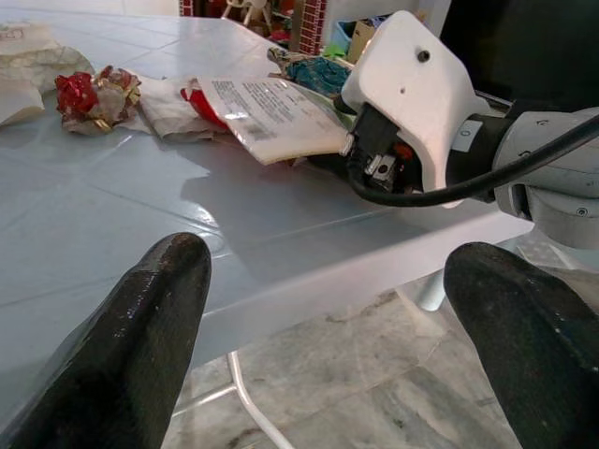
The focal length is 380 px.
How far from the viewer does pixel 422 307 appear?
122.2 centimetres

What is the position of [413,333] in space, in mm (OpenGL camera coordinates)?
(330, -328, -1139)

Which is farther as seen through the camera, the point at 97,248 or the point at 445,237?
the point at 445,237

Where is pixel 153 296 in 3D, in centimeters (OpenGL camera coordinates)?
(-2.7, -1.3, -6.9)

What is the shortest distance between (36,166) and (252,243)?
0.496ft

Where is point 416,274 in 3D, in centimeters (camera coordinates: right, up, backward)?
(7.4, -3.3, -24.9)

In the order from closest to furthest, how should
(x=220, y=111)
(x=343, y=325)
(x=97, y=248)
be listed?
(x=97, y=248) → (x=220, y=111) → (x=343, y=325)

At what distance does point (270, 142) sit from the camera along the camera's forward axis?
23.9cm

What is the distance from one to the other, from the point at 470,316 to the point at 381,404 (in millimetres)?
971

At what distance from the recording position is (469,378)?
1.043 meters

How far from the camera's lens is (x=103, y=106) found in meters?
0.292

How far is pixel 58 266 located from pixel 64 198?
60 millimetres

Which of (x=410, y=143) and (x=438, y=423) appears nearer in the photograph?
(x=410, y=143)

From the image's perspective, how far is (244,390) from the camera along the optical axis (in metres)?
0.788

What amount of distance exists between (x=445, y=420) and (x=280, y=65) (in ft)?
3.008

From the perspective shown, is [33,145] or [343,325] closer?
[33,145]

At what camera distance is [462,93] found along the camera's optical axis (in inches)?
7.82

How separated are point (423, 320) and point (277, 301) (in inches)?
43.53

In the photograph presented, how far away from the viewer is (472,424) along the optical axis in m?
0.939

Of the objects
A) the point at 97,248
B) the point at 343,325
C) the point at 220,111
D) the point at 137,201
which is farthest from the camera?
the point at 343,325

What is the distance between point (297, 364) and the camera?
3.283 feet

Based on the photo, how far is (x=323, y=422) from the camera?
2.930ft

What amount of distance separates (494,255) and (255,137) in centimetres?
18.5
